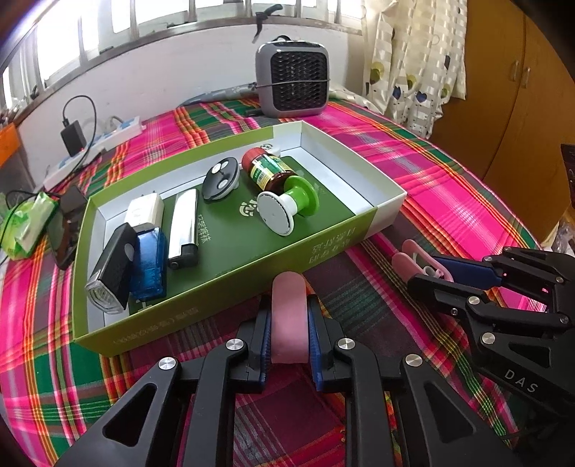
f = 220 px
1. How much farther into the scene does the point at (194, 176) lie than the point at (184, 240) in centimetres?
5.6cm
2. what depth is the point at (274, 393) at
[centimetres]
9.7cm
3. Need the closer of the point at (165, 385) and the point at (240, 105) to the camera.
the point at (165, 385)
